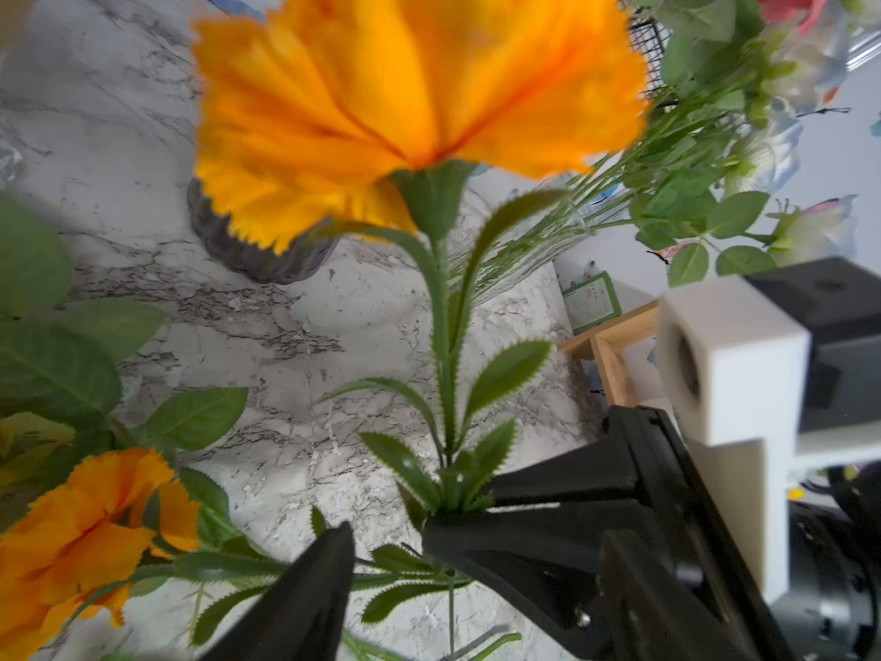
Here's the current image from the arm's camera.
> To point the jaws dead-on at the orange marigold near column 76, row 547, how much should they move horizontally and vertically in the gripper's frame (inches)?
left 5.4 inches, down 1.1 inches
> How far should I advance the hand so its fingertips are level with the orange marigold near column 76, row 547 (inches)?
0.8 inches
